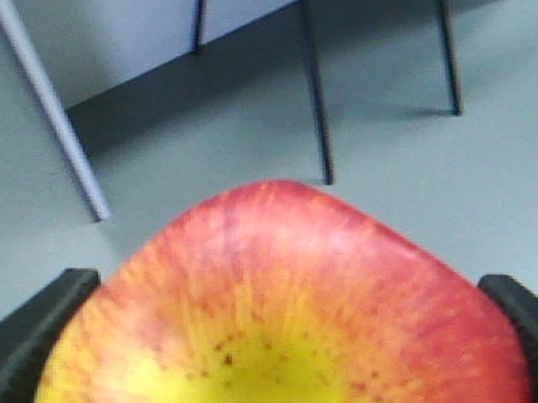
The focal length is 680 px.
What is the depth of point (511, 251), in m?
1.325
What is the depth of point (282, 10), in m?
1.753
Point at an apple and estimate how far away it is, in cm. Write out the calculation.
Pixel: (280, 354)
Edges: (58, 342), (517, 342)
Span in the image = 517 − 58 = 459 px
True span ≈ 6.4 cm
Distance = focal length × true span ÷ span in the image = 680 × 6.4 ÷ 459 = 9.5 cm
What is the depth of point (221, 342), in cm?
9.2
